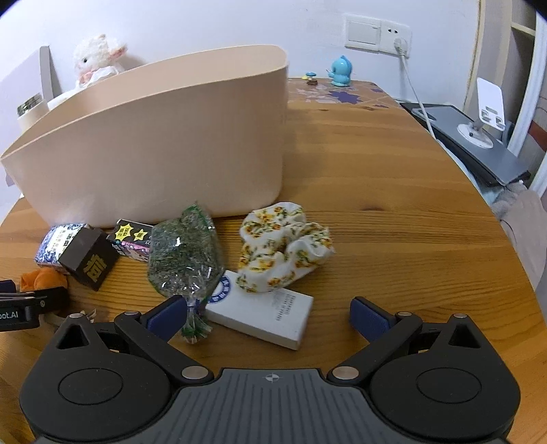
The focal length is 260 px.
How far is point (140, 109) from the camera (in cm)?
11.7
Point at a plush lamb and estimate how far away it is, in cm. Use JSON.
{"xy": [97, 61], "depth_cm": 35.1}
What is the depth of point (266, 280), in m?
0.142
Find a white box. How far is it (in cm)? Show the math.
Location: (263, 316)
Edges: (216, 295), (306, 324)
Apparent size = sqrt((306 - 216)**2 + (324 - 295)**2) = 95 px
True size ~ 5.6 cm
Distance = focal length * true size / apparent size = 260 * 5.6 / 95 = 15.3 cm
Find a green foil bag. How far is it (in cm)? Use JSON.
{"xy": [186, 252], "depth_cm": 15.9}
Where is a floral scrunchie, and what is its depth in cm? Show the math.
Location: (284, 249)
Edges: (240, 258), (329, 230)
Apparent size = sqrt((329 - 240)**2 + (258 - 230)**2) = 93 px
True size ~ 6.0 cm
Distance = focal length * true size / apparent size = 260 * 6.0 / 93 = 16.8 cm
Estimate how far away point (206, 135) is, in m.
0.140
